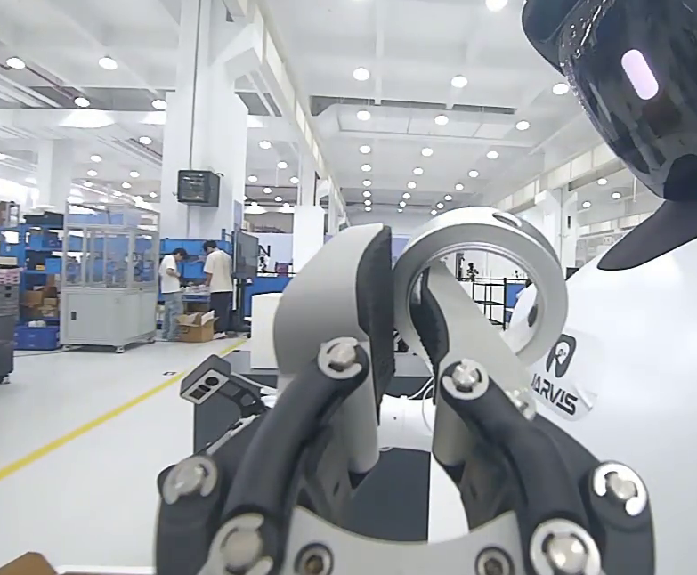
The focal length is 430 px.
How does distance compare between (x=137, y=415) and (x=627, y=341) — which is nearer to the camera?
(x=627, y=341)

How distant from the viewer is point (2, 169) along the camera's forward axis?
710.6 cm

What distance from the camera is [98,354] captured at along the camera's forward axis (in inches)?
225.19

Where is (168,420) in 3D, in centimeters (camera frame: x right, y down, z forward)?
(-140.4, 104.3, 353.7)

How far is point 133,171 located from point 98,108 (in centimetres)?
112.0

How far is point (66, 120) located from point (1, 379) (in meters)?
4.593

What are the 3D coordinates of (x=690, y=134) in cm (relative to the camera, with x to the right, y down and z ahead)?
(24.2, -10.8, 26.5)

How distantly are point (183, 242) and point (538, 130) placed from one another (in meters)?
6.381

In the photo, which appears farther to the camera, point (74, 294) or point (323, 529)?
point (74, 294)

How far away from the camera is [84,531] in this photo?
2.063 metres

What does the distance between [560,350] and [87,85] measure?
8.259 metres

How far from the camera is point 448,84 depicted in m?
6.585

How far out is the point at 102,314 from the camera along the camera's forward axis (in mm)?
6042

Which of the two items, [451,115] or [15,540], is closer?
[15,540]

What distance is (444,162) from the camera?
8046 mm

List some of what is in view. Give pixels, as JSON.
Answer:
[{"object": "large metal ring", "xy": [478, 258]}]

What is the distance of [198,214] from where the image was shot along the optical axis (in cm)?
612.2

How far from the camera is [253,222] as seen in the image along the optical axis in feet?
26.128
